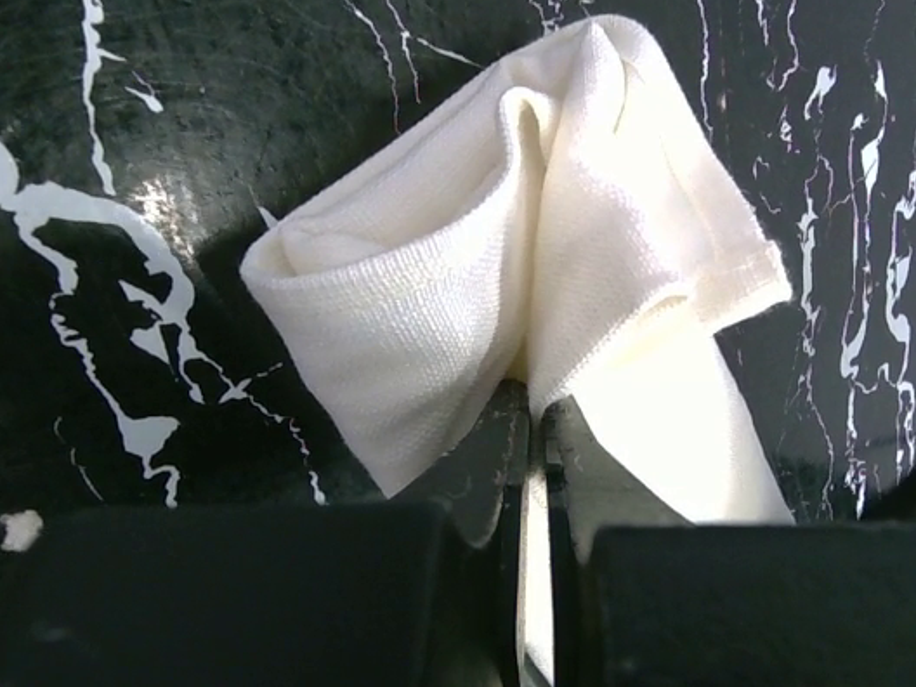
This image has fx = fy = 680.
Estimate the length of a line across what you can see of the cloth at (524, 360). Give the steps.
Physical size ≈ 8.8 cm
Opposite edges: (361, 458), (755, 223)
Apparent size = √((755 - 361)² + (458 - 223)²) = 459 px
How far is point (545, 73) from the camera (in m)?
0.127
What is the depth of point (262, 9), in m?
0.110
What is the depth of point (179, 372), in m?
0.112
